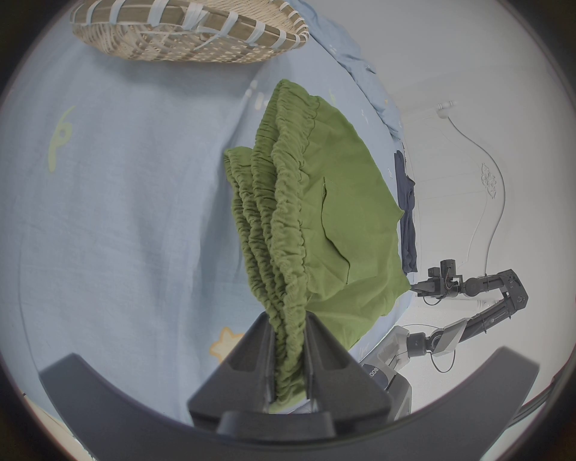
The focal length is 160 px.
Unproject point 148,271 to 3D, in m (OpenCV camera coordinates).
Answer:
(-0.089, 0.026, 0.077)

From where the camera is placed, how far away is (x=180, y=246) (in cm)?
9.2

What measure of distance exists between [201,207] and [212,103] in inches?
3.83

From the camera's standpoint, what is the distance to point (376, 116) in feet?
1.747

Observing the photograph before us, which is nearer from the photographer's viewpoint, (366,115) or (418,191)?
(366,115)

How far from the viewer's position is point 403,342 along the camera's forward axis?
35.9 centimetres

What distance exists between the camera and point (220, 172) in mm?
113

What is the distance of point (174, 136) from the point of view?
0.089m

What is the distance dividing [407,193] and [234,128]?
0.798 meters

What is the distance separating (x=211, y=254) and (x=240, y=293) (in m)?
0.040

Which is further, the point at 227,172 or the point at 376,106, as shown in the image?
the point at 376,106

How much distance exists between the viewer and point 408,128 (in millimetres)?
904

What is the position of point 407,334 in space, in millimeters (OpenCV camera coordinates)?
(411, 356, 390)

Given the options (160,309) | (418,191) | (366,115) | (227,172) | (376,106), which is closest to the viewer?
(160,309)

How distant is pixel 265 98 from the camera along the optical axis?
5.68 inches

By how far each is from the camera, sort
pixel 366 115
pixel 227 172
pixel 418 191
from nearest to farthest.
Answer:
pixel 227 172 → pixel 366 115 → pixel 418 191

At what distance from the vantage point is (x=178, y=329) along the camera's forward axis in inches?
3.28

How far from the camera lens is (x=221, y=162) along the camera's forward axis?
0.374ft

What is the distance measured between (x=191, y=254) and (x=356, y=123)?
44.4cm

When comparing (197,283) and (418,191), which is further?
(418,191)

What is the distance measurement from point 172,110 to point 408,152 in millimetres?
1376

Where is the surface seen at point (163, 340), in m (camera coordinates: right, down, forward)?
(-0.086, 0.076, 0.075)

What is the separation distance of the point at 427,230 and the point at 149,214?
1.162 m
